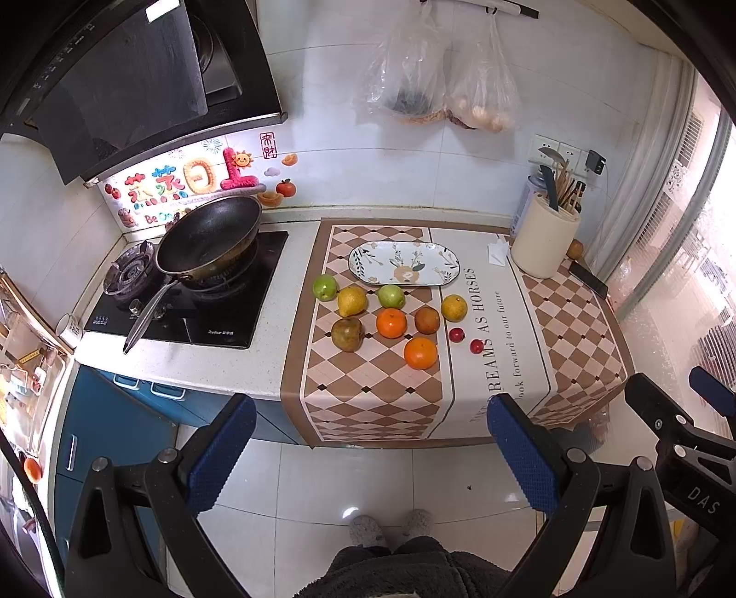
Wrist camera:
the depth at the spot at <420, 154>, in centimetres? 66.4 centimetres
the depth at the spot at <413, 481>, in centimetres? 103.9 centimetres
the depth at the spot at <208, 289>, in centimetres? 59.7 centimetres
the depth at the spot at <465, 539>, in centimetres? 85.5 centimetres
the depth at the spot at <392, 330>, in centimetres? 55.3 centimetres
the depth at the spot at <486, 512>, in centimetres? 92.7 centimetres
